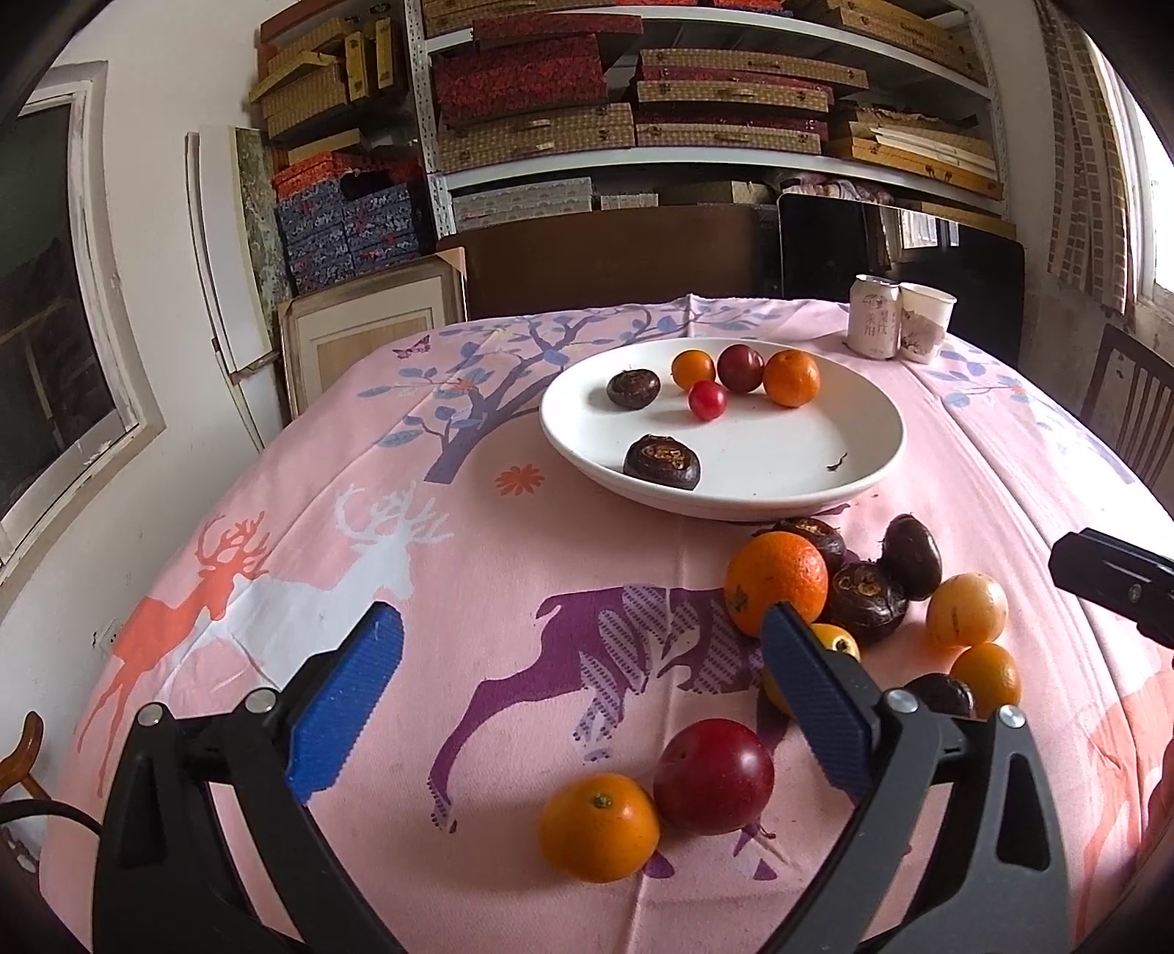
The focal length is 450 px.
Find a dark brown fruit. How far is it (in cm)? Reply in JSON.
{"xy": [662, 461], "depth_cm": 23.6}
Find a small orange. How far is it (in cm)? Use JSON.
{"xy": [596, 826], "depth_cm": 9.4}
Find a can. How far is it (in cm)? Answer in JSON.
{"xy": [874, 303], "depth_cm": 38.5}
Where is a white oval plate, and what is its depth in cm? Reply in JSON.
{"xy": [768, 459], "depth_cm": 27.2}
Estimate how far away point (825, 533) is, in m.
0.190
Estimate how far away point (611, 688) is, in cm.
16.7
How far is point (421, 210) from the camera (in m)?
1.111
